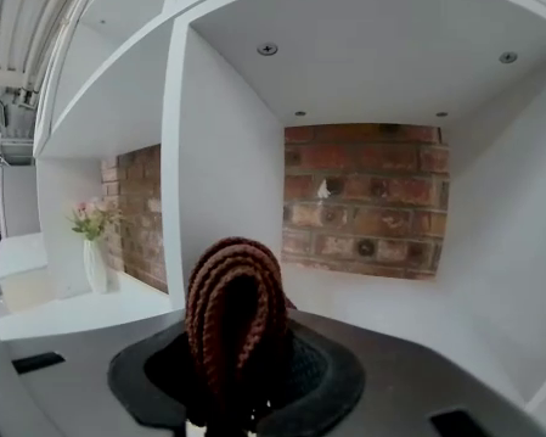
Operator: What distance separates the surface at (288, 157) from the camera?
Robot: 0.376 m
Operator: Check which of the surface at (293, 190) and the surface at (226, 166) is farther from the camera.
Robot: The surface at (293, 190)
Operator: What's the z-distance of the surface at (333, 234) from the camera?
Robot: 0.370 m
